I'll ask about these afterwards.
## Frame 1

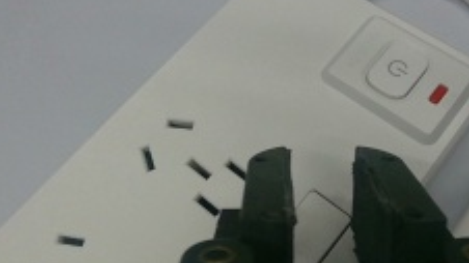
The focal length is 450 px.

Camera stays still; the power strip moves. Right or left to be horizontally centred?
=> left
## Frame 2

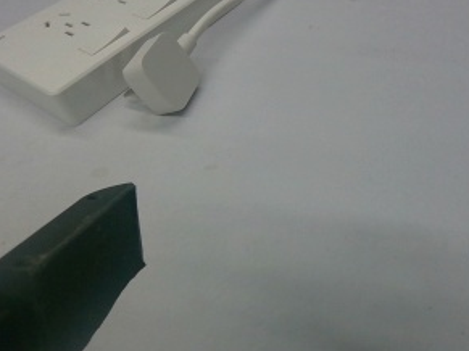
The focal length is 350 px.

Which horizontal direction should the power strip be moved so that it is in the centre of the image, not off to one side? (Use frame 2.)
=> right
